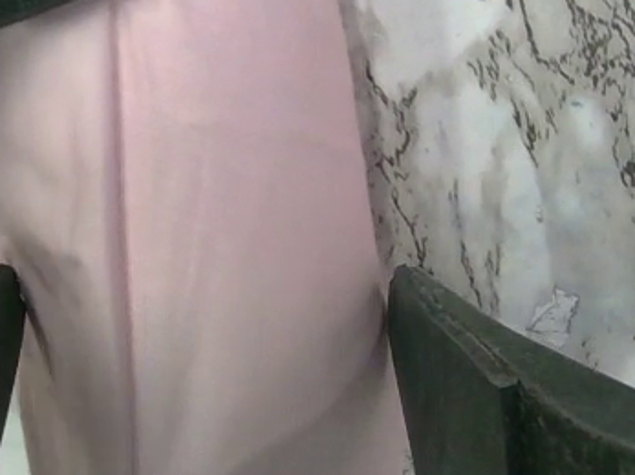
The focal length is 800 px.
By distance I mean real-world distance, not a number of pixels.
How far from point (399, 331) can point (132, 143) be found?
56mm

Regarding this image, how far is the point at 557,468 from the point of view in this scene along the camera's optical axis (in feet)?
0.250

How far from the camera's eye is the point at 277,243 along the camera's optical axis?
0.133 m

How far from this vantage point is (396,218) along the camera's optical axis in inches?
6.72

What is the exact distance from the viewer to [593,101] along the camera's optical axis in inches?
6.10

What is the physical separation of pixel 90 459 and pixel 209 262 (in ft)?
0.136

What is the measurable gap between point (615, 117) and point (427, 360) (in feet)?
0.215

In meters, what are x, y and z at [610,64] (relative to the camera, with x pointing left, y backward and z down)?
(-0.054, -0.153, -0.032)

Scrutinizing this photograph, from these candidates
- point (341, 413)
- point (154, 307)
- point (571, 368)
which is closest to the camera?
point (571, 368)

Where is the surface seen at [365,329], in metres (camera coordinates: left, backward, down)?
(-0.008, -0.148, 0.017)

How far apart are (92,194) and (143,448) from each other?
4.3cm

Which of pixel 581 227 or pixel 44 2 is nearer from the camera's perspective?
pixel 44 2

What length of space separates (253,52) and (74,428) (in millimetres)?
72

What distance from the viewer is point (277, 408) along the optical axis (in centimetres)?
13.9

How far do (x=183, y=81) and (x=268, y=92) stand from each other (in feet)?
0.048

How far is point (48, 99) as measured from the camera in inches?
4.74

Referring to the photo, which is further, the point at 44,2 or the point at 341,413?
the point at 341,413

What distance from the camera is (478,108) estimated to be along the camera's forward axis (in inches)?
6.33

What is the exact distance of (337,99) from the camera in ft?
0.455

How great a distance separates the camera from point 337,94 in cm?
13.9

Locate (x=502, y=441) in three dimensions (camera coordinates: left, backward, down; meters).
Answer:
(-0.020, -0.091, 0.022)

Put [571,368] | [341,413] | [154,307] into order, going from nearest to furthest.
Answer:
[571,368] → [154,307] → [341,413]

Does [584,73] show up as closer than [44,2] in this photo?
No
